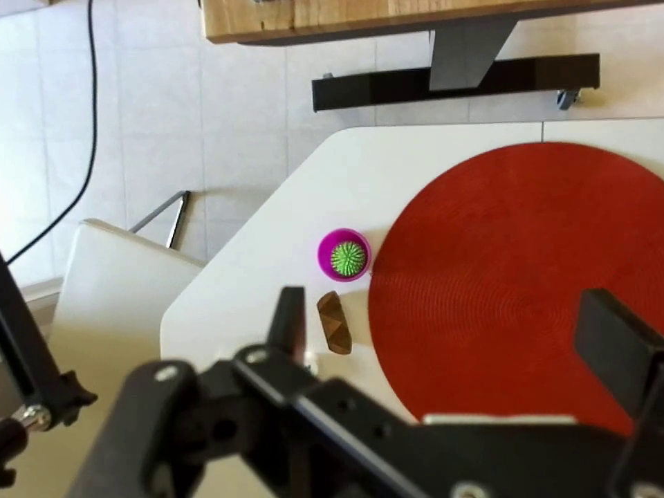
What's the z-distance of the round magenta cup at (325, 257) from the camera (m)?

Around 0.553 m.

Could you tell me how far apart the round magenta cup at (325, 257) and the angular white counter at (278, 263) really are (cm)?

Just about 7.2 cm.

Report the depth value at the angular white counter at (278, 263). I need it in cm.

About 59.8 cm.

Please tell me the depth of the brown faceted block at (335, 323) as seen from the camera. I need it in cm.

57.2 cm from the camera.

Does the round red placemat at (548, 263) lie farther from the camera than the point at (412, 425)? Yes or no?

Yes

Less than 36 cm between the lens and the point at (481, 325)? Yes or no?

No

